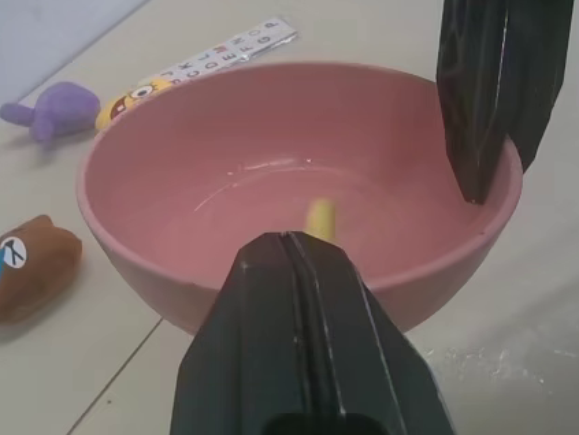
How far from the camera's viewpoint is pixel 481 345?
0.331m

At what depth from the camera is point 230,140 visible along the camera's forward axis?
8.25 inches

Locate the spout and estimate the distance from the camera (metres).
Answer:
(319, 218), 0.187 metres

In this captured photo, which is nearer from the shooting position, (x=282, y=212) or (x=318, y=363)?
(x=318, y=363)

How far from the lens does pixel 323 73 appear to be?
0.206 m

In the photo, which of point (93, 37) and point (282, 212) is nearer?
point (282, 212)

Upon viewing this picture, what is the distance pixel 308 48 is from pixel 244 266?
56.1 centimetres

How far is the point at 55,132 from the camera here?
21.59 inches

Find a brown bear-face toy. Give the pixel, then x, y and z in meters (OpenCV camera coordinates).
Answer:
(19, 274), at (-0.195, 0.041, 0.377)

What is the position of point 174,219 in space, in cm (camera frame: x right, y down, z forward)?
(-4.1, 0.1, 19.1)

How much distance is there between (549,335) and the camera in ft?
1.076

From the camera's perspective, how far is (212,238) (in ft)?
0.617

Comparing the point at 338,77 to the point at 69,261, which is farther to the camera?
the point at 69,261

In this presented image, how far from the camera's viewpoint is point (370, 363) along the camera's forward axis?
0.063m

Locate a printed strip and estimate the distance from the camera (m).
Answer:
[221, 54], 0.638 m

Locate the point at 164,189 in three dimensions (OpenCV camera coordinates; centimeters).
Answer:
(-4.5, -1.0, 19.5)

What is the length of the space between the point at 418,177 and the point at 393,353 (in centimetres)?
13.0

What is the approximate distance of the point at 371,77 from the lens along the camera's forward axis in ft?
0.654

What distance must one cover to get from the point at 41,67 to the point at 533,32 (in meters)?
0.688

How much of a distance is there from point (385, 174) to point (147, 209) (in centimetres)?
8.6
